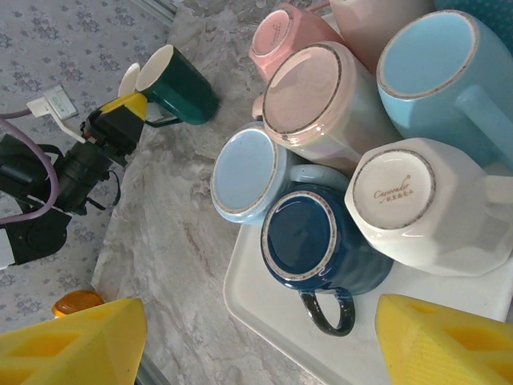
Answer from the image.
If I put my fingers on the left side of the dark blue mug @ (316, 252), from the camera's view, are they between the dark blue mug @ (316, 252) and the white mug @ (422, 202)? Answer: no
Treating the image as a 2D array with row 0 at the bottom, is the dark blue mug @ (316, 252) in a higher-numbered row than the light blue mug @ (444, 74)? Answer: no
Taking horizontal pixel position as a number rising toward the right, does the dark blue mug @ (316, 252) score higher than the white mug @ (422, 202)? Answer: no
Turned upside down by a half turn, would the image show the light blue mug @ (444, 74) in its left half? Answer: yes
